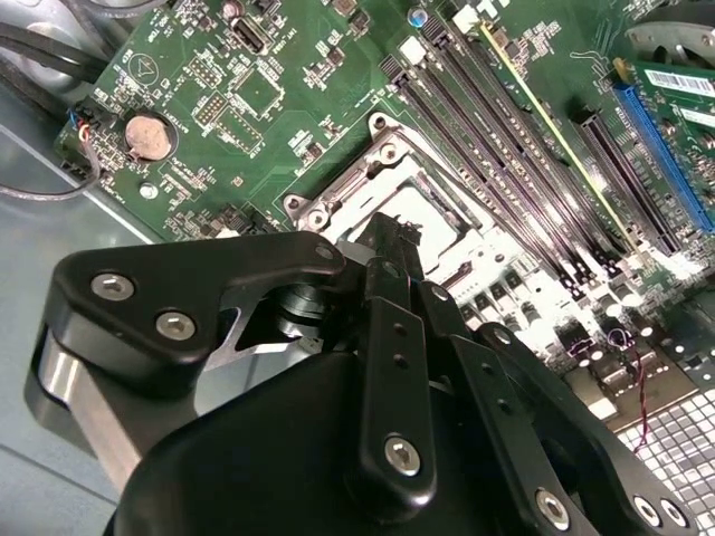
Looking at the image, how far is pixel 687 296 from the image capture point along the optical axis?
0.242 m

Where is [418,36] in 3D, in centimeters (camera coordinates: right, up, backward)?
(2.5, 9.4, -17.9)

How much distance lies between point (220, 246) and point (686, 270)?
0.248m

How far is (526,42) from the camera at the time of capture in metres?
0.180

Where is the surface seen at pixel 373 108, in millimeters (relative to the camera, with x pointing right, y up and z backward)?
(8, 69, -193)

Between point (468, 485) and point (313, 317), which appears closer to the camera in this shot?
point (468, 485)

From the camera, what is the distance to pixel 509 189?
0.682 feet

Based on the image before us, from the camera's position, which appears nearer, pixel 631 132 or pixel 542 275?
pixel 631 132

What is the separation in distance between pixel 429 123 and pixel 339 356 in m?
0.137

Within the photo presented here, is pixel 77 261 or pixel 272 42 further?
pixel 272 42

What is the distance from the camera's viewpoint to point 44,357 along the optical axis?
74 millimetres

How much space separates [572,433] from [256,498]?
7.0cm

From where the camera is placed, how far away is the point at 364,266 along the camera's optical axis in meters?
0.130

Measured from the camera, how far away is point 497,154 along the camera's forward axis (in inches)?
7.83

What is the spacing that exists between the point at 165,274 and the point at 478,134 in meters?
0.156

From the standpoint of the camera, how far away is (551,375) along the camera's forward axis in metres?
0.110

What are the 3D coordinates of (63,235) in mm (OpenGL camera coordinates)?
(-122, 13, -182)

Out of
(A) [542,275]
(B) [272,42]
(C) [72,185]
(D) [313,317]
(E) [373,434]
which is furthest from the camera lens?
(A) [542,275]

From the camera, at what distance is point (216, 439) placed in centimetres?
6.2

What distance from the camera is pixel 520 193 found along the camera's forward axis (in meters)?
0.209

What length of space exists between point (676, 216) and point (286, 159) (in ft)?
0.638

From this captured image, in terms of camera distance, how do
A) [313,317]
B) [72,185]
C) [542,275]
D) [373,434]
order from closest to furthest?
[373,434] → [313,317] → [72,185] → [542,275]

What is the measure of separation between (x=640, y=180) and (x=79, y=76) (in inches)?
10.23
